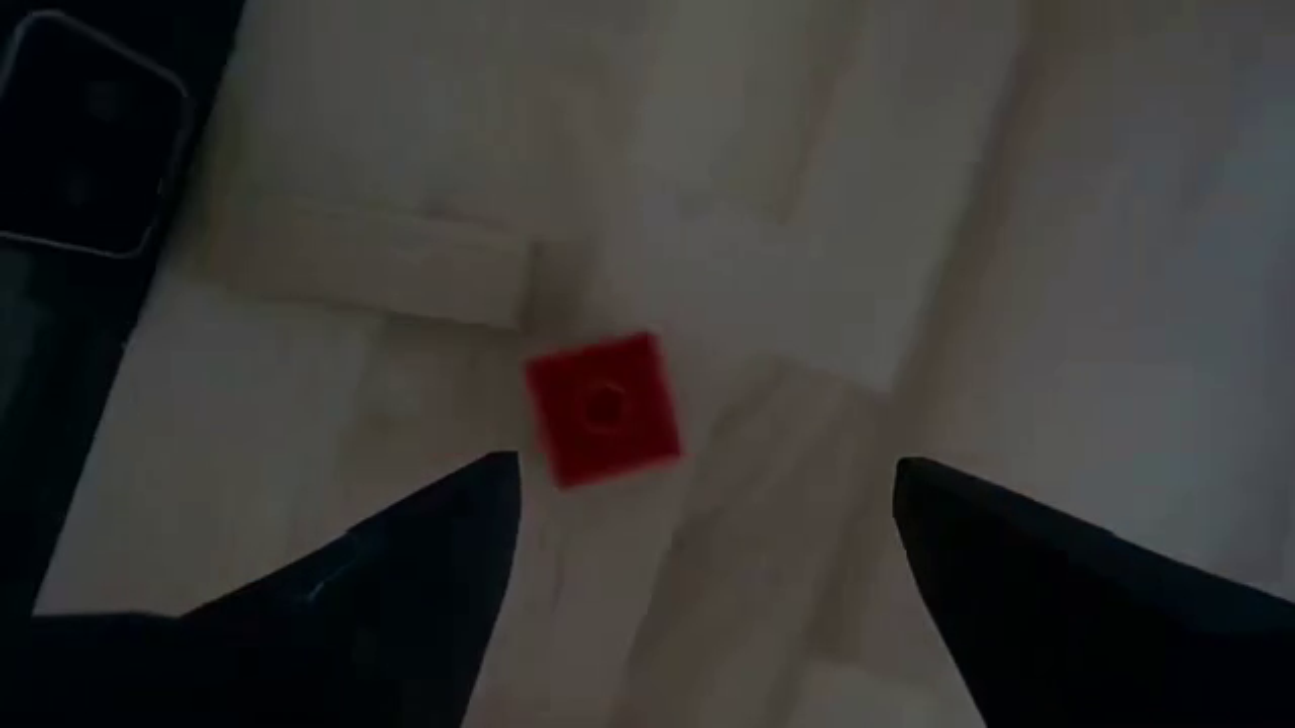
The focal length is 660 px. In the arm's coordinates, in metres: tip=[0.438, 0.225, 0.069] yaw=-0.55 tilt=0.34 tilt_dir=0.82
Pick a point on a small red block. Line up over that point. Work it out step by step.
Small red block: pixel (603, 411)
Where the gripper would land: (683, 438)
Offset right in the picture ≈ -0.019 m
Offset up in the picture ≈ 0.007 m
Picture right, in the arm's axes = (cos(yaw), sin(yaw)) = (cos(-0.55), sin(-0.55)) = (0.853, -0.523)
Picture up, in the arm's axes = (-sin(yaw), cos(yaw)) = (0.523, 0.853)
Move = offset right × picture right + offset up × picture up = -0.019 × (0.853, -0.523) + 0.007 × (0.523, 0.853) = (-0.013, 0.016) m
New position = tip + move = (0.438, 0.225) + (-0.013, 0.016) = (0.425, 0.241) m
Distance to move = √((-0.013)² + 0.016²) = 0.021 m
Lined up before moving (within 0.02 m)? 0.021 ≥ 0.02, so no
